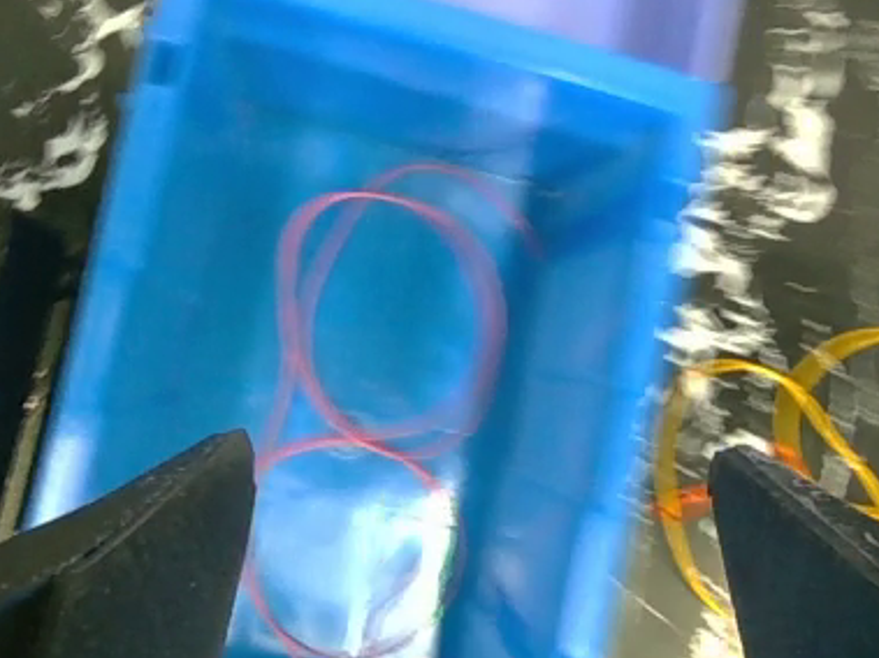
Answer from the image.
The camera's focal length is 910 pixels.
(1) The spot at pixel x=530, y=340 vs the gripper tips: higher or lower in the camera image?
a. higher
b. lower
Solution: a.
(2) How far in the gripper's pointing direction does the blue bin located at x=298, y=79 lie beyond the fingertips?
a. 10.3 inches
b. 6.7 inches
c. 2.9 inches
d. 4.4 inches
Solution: b.
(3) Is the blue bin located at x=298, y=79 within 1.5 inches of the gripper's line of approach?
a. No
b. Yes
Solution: a.
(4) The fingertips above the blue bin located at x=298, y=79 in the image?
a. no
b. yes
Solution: a.
